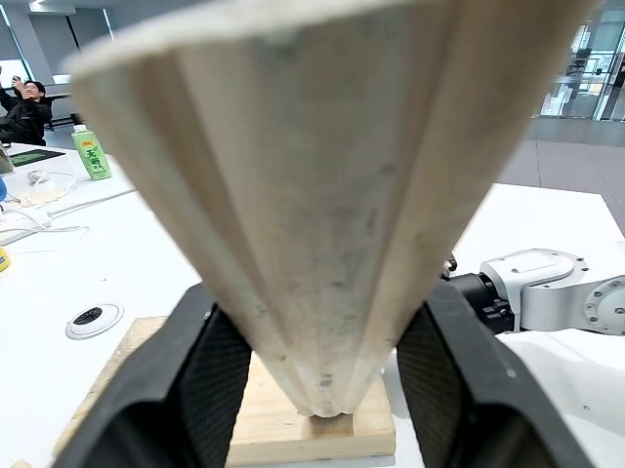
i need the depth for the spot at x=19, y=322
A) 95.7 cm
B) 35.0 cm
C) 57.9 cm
B)

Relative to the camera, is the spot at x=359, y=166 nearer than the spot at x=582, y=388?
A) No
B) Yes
B)

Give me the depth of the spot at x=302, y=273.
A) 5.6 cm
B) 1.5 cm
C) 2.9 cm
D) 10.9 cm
A)

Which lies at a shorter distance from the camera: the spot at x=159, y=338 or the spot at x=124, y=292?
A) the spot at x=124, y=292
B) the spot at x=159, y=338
B)

